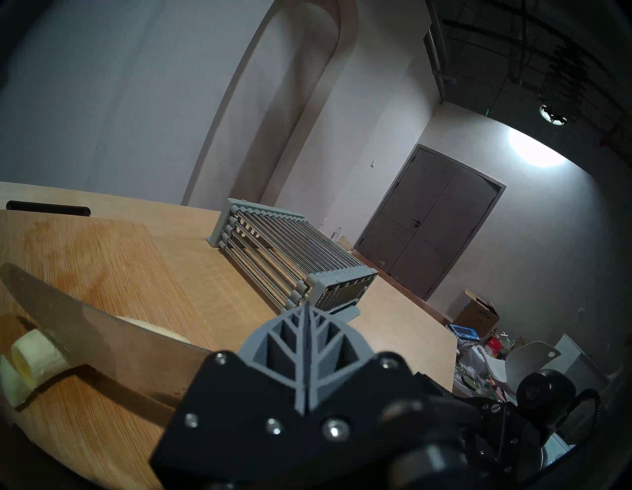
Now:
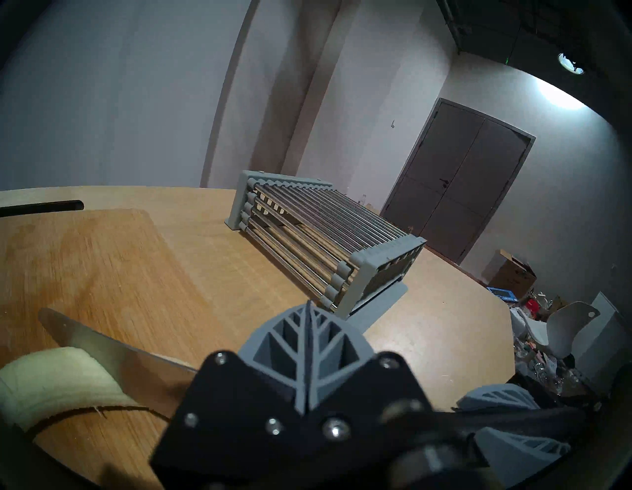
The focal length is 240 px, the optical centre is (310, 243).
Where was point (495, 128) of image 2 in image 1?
[467, 176]
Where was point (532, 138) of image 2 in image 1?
[503, 187]
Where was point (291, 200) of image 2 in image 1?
[266, 227]
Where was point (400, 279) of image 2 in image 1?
[354, 303]
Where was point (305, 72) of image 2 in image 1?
[295, 109]
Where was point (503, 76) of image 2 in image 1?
[481, 127]
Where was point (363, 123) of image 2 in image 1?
[344, 161]
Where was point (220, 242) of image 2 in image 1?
[202, 257]
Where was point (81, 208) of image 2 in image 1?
[88, 214]
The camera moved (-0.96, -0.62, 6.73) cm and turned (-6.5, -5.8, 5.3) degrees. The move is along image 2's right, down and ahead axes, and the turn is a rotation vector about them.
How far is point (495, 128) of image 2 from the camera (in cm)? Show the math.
Same point in image 1: (467, 176)
Lens distortion: too large to triangulate
Depth ≈ 308.4 cm
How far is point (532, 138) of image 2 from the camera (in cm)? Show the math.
Same point in image 1: (503, 187)
Lens distortion: too large to triangulate
Depth ≈ 277.3 cm
